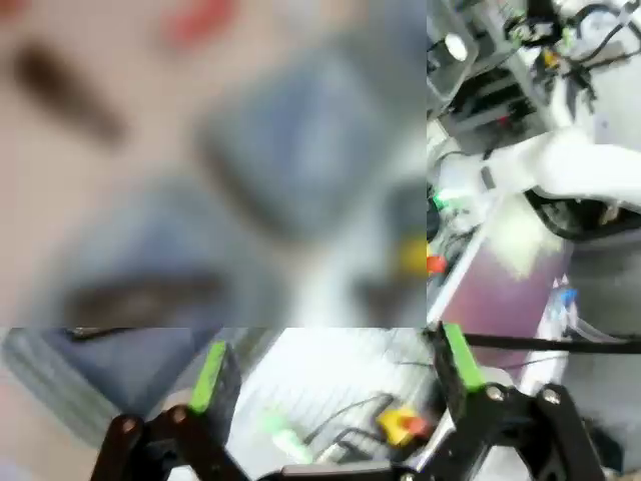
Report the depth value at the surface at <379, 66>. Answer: 0.532 m.
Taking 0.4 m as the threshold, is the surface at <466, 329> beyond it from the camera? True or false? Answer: True.
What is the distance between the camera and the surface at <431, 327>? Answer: 0.826 m.
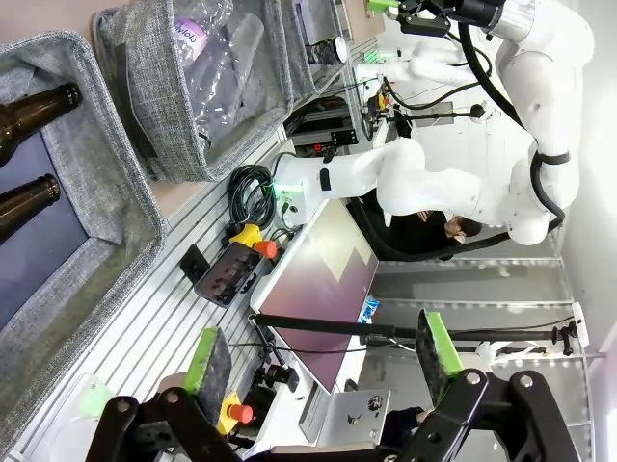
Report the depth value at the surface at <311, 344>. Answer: 0.917 m.
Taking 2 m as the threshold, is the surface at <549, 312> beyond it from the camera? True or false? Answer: True.
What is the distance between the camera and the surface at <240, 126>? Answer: 0.512 m.
